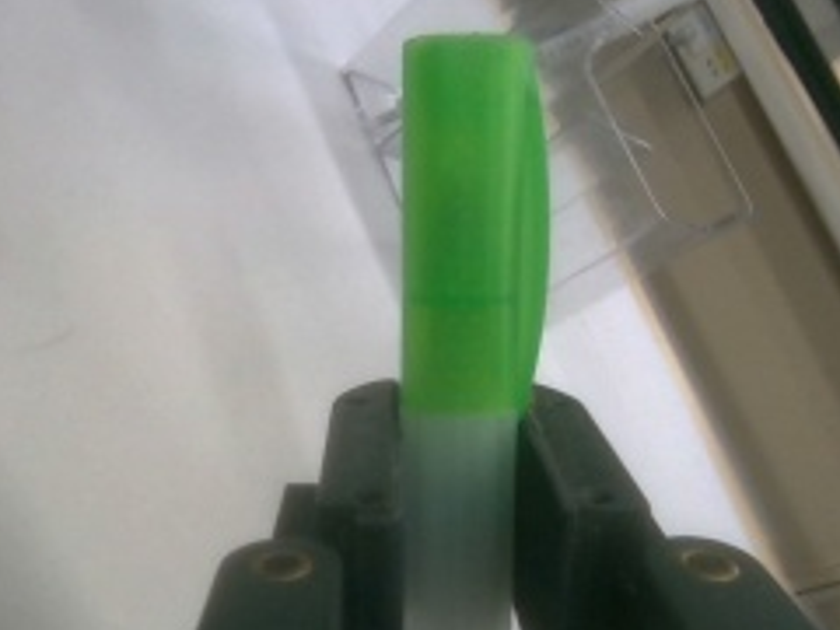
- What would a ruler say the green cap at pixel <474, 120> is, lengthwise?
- 3.9 centimetres
